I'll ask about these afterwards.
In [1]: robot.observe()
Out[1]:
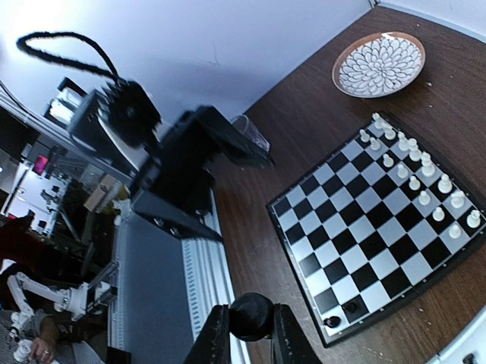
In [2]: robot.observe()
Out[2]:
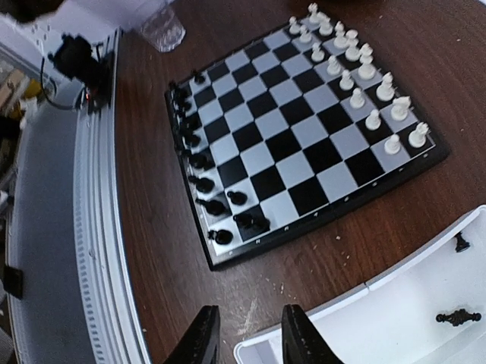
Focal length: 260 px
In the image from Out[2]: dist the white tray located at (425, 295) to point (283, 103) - 0.26 m
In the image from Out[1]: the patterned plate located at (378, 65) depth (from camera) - 0.46 m
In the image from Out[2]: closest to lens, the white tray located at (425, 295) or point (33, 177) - The white tray located at (425, 295)
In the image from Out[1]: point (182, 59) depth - 0.65 m
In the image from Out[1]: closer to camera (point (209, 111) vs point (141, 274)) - Point (209, 111)
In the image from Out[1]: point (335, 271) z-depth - 0.33 m
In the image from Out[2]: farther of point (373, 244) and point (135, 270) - Point (135, 270)
